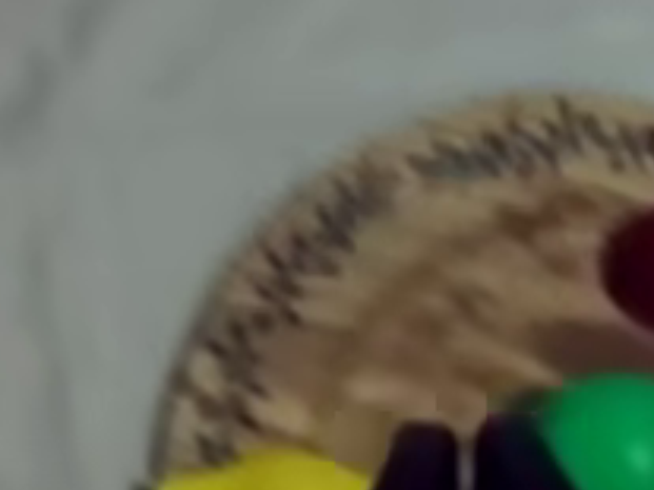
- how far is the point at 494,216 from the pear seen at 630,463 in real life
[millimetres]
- About 122 mm
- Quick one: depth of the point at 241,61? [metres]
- About 0.494 m
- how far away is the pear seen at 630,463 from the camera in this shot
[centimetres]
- About 39.5 cm
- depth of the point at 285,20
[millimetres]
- About 503 mm
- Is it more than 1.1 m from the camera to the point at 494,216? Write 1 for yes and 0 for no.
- 0
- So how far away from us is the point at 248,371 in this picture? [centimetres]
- About 44.3 cm
